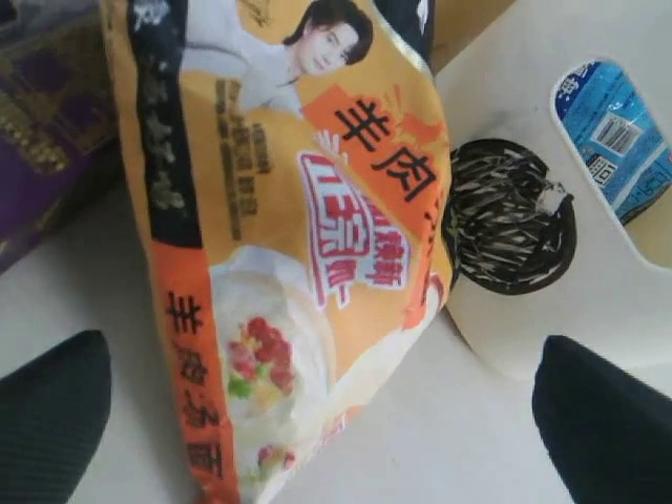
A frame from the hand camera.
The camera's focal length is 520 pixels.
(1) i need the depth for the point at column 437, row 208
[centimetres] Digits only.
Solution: 14.5
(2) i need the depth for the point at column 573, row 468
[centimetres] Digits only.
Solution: 8.4
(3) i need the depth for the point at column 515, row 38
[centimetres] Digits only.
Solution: 20.4
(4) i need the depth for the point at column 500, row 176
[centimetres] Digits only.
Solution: 21.4
